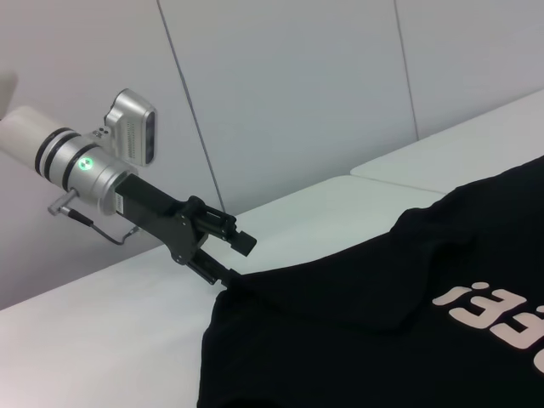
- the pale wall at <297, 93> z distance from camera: 0.89 m
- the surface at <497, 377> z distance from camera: 0.34 m
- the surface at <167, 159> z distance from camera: 0.84 m
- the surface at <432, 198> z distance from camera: 0.67 m
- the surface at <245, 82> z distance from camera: 0.86 m
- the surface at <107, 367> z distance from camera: 0.49 m
